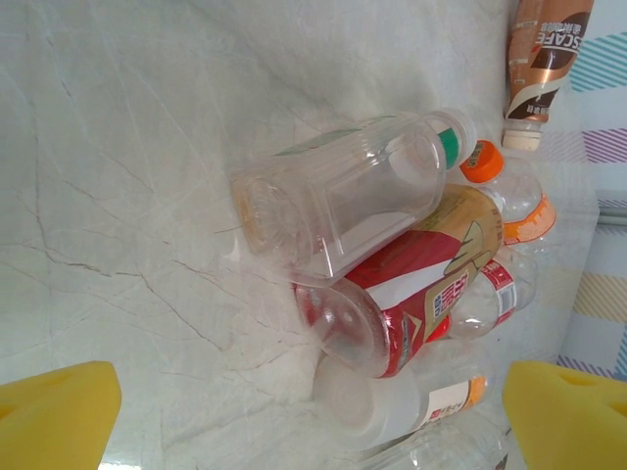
> The red-labelled bottle at (x=411, y=289) within 6 cm of the fingers' ends?
No
